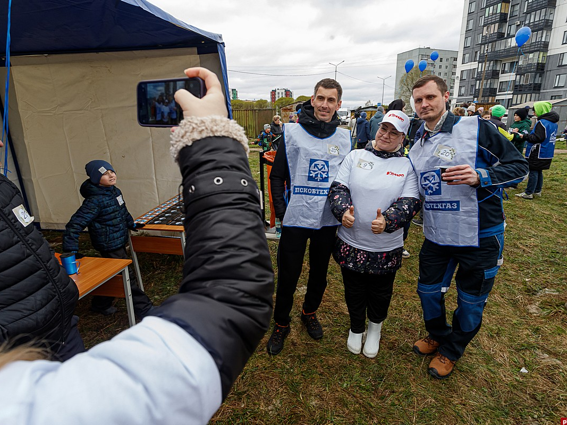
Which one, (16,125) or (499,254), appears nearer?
(499,254)

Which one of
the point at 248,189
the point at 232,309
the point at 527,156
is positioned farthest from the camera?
the point at 527,156

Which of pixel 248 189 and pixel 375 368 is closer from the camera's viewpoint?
pixel 248 189

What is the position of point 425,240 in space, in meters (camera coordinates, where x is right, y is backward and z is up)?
(1.19, -2.61, -0.24)

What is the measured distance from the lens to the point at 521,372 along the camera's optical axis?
2.61 metres

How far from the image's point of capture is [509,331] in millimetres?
3086

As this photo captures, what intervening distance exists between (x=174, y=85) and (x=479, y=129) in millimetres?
2152

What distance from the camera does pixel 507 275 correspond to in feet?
13.4

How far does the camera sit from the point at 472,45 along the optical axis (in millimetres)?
40971

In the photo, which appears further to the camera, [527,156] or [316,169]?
[527,156]

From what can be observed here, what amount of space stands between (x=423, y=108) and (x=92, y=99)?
172 inches

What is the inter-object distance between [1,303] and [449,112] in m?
2.96

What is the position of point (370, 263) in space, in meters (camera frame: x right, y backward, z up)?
(0.67, -2.42, -0.40)

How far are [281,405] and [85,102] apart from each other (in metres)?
4.66

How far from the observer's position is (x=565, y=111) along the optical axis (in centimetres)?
2166

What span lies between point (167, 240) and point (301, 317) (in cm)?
194

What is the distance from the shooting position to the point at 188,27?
9.36ft

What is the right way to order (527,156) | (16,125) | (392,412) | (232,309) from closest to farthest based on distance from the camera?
(232,309), (392,412), (16,125), (527,156)

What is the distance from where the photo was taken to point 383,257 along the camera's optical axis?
2.42 metres

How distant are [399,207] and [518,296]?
250cm

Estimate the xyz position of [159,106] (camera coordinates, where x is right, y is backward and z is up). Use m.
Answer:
(-0.44, -1.05, 0.37)

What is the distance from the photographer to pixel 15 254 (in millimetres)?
1424

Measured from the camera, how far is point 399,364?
2682mm
